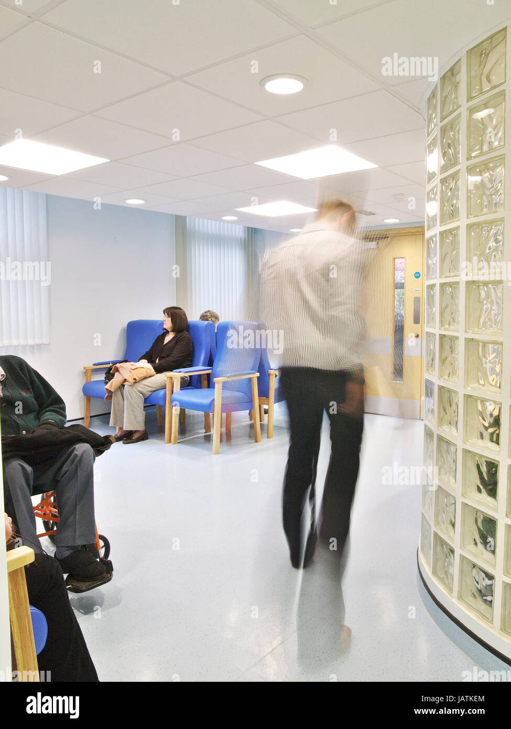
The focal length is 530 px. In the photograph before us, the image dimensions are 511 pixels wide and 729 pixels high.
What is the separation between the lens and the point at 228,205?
17.8 feet

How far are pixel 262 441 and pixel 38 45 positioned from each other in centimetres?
374

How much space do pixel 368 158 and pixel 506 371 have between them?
2362 millimetres

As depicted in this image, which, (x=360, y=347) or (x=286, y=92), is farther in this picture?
(x=286, y=92)

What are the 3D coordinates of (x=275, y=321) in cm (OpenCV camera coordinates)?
(8, -17, 210)

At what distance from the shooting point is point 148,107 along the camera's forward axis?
271 cm

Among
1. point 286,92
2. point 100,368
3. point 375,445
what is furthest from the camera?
point 100,368

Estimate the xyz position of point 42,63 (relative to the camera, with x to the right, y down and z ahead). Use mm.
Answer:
(-911, -1283, 2244)

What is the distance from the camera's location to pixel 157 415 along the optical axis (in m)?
6.03

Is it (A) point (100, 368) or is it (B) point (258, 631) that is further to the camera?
(A) point (100, 368)

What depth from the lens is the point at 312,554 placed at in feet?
8.19

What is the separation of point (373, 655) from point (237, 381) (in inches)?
131

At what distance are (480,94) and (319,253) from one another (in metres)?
0.79

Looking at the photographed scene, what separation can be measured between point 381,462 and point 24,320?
3755mm

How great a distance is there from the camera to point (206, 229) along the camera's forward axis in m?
7.27

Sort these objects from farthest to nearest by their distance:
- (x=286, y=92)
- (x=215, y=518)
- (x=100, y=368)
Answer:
1. (x=100, y=368)
2. (x=215, y=518)
3. (x=286, y=92)

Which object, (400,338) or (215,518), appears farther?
(400,338)

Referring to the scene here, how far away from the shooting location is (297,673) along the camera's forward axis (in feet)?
5.88

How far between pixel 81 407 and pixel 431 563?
15.2ft

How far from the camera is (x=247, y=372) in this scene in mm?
4895

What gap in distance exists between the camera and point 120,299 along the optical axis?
6.32 m

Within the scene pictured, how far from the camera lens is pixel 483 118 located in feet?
6.14

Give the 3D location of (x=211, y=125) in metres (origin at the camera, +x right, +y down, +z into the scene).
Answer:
(-0.25, -1.36, 2.98)
